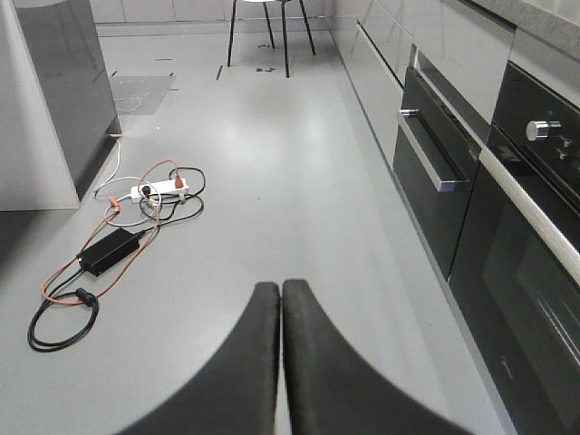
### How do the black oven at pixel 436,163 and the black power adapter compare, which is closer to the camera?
the black oven

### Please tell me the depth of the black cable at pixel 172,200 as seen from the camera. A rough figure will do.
1740 mm

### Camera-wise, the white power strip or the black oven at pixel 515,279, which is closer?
the black oven

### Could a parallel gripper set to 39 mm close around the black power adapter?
no

